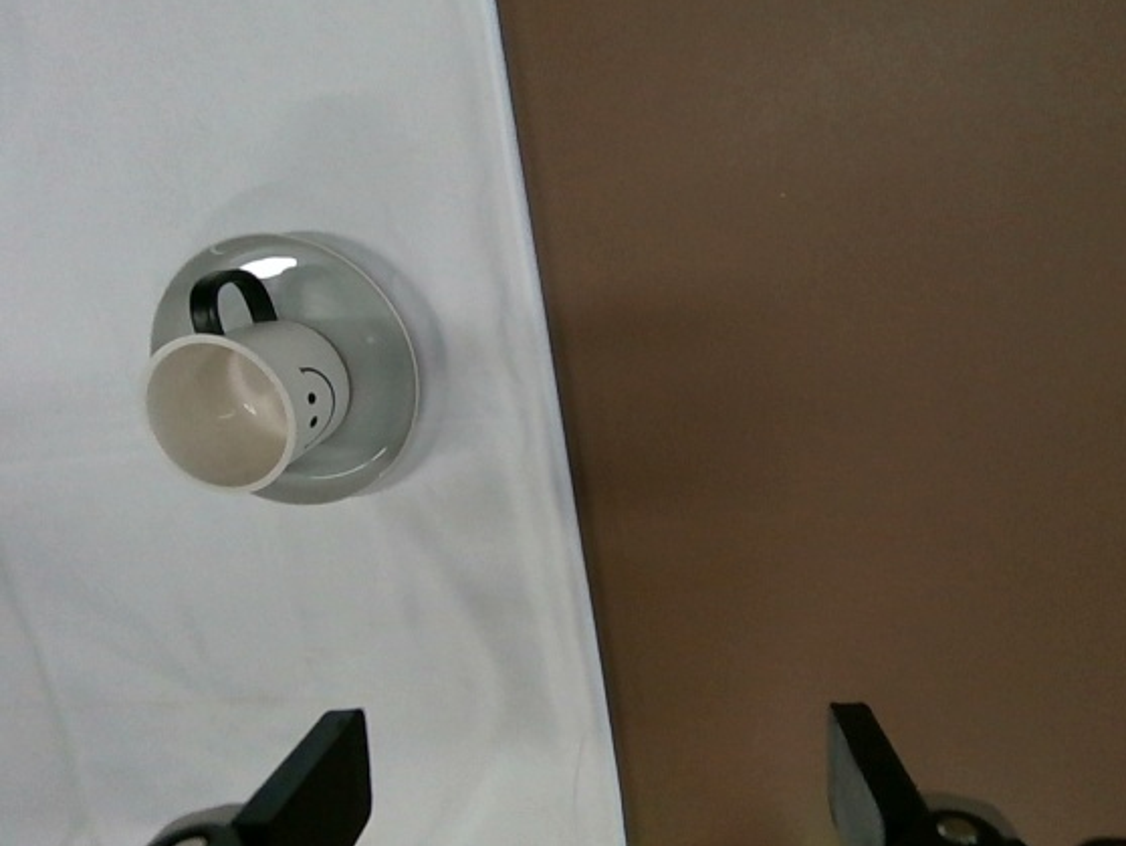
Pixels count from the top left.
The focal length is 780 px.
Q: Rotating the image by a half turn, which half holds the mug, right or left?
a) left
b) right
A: b
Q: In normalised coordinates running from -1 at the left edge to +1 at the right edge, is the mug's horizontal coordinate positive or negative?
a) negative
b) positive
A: a
